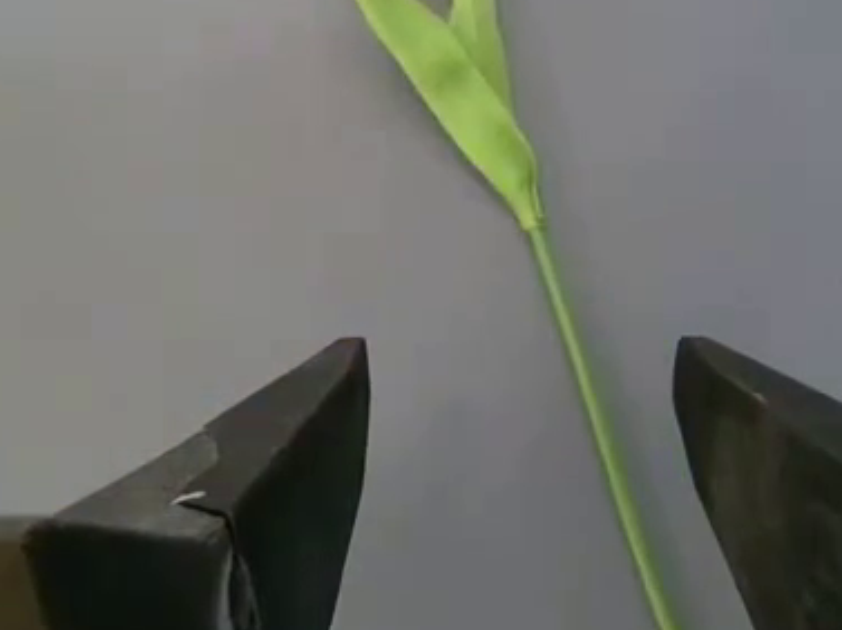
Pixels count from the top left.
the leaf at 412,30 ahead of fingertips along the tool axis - 0.111 m
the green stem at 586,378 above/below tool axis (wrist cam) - Down by 0.040 m
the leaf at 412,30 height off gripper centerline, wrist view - Up by 0.044 m
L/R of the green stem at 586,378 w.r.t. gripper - Right
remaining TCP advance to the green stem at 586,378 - 0.067 m
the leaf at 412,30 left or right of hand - Left
